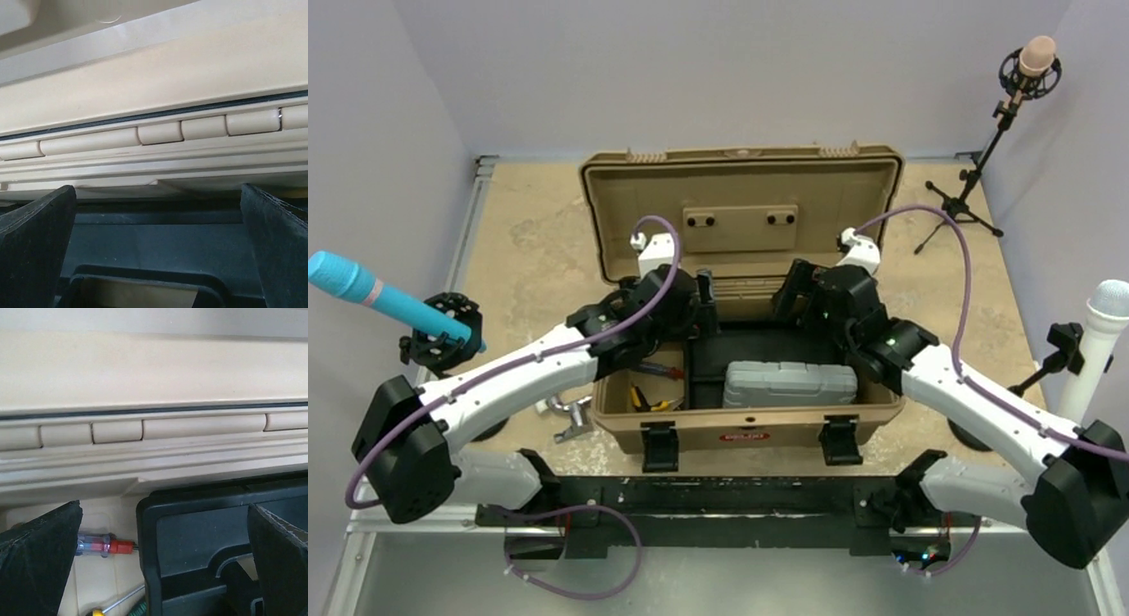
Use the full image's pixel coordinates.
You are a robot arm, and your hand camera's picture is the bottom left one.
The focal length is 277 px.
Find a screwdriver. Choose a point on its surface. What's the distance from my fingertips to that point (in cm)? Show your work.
Where the fingertips would meet: at (164, 509), depth ≈ 14.8 cm
Screwdriver: at (104, 545), depth ≈ 25.9 cm
Ahead = object depth − fingertip depth = 25.9 − 14.8 = 11.1 cm
Right of the fingertips ≈ -6.3 cm
Down from the fingertips ≈ 5.2 cm
Total distance = √(ahead² + right² + down²) = √(11.1² + (-6.3)² + 5.2²) = 13.8 cm
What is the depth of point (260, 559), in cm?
12.4
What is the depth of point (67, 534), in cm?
12.6
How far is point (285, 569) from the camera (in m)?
0.097
